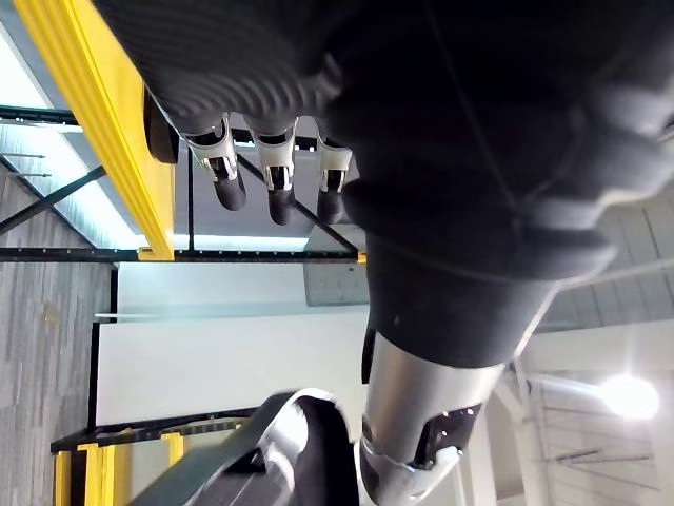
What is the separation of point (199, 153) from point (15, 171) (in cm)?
161.9

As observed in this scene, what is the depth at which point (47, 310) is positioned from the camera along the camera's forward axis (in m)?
1.463

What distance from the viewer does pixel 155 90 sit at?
0.080 meters

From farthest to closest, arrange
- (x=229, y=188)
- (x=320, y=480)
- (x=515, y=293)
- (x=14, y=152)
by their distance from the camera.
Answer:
(x=14, y=152), (x=229, y=188), (x=320, y=480), (x=515, y=293)

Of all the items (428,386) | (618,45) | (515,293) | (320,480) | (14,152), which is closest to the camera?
(618,45)

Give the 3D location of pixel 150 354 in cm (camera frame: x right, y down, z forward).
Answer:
(-122.5, 56.9, 201.4)

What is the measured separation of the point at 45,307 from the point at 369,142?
6.404 feet

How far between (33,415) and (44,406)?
99 mm

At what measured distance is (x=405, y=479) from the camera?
0.402ft

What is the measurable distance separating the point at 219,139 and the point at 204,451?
0.400ft

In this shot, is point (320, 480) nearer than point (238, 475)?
No

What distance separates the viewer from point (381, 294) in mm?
92

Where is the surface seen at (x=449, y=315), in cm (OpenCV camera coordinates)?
(2.7, 1.3, 8.1)

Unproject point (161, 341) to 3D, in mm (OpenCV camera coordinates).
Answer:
(-1173, 491, 2048)

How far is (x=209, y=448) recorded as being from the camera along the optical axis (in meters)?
0.108

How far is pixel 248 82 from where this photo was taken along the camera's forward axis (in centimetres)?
6.8

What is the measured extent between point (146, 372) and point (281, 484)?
229.7cm

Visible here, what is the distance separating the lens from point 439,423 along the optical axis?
10.9cm

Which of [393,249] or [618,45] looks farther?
[393,249]

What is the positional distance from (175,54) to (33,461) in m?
1.980

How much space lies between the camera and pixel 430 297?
80 mm

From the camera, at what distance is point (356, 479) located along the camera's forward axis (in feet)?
0.491

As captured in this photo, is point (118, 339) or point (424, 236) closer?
point (424, 236)
